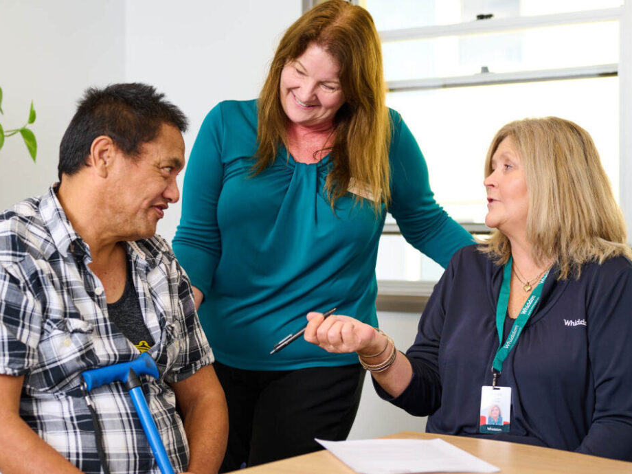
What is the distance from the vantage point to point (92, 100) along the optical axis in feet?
4.92

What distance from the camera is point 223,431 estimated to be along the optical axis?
165 cm

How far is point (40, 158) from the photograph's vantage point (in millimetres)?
3221

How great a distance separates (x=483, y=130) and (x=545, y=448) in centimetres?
210

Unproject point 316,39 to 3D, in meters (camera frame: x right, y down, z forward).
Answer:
(0.00, -0.45, 1.82)

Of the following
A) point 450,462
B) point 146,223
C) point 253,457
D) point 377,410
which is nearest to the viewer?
point 450,462

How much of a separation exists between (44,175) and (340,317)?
81.9 inches

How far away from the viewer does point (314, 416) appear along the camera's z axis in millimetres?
1863

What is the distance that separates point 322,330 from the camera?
4.92 ft

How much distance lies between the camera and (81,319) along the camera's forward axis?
1.40 meters

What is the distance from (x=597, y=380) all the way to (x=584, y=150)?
51 cm

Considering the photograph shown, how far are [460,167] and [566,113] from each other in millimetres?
469

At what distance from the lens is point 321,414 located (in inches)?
73.7

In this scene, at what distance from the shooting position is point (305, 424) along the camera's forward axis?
6.10 feet

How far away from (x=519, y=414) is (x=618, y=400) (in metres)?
0.19

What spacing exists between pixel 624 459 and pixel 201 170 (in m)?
1.11

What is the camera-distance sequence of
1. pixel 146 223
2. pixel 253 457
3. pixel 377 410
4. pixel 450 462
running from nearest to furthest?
pixel 450 462 → pixel 146 223 → pixel 253 457 → pixel 377 410

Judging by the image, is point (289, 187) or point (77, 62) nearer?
point (289, 187)

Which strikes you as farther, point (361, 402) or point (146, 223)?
point (361, 402)

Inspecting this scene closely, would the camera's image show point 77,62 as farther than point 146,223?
Yes

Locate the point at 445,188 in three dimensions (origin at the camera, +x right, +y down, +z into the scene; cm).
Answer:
(55, -20, 335)

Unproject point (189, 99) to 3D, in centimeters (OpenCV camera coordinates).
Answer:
(-57, -62, 360)

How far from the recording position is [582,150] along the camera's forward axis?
1759mm
